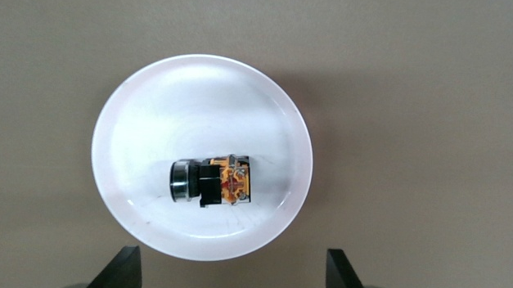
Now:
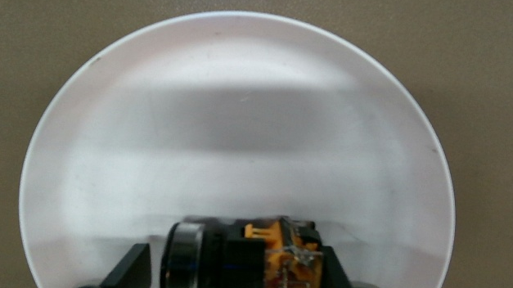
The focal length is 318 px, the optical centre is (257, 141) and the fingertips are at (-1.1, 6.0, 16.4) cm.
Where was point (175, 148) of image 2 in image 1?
[168, 123]
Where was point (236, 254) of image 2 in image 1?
[205, 172]
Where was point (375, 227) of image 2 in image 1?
[279, 155]
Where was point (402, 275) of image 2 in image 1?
[295, 179]
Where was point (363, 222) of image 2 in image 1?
[273, 153]
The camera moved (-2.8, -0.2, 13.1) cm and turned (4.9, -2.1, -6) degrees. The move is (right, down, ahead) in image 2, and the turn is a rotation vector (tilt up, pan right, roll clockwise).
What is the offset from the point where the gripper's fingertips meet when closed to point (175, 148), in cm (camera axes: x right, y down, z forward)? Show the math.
Match in image 1: (168, 123)
Lens distortion: small
Without the rotation = (168, 123) rotated by (-4.9, 2.1, 6) degrees = (182, 142)
Parallax in x = 182 - 175 = 7 px, too small to triangulate
Estimated depth ~ 14.4 cm
Right of the camera = (x - centre x) * depth / focal length = (175 - 257) * 14.4 / 318 = -3.7 cm
Down from the camera = (y - centre y) * depth / focal length = (148 - 141) * 14.4 / 318 = 0.3 cm
From the fingertips = (right, down, depth) - fingertips = (-3.7, 0.3, 14.4) - (-1.1, 6.0, 16.4) = (-2.6, -5.7, -2.0) cm
Between the fingers? no
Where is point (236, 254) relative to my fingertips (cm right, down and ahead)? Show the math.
Match in image 1: (205, 172)
Lens distortion: small
Without the rotation = (205, 172) rotated by (-4.9, 2.1, 6) degrees = (212, 194)
Parallax in y = 194 - 254 = -60 px
Pixels from centre = 194 - 141 = 53 px
Depth = (focal length * move down - pixels from centre * move ahead) / parallax = (318 * (-0.2) - 53 * 13.1) / (-60) = (-63.6 - 694.3) / (-60) = -757.9 / (-60) = 12.6 cm
Right of the camera = (x - centre x) * depth / focal length = (236 - 257) * 12.6 / 318 = -0.8 cm
Down from the camera = (y - centre y) * depth / focal length = (254 - 141) * 12.6 / 318 = 4.5 cm
From the fingertips = (right, down, depth) - fingertips = (-0.8, 4.5, 12.6) - (-1.1, 6.0, 16.4) = (0.3, -1.5, -3.8) cm
Between the fingers? no
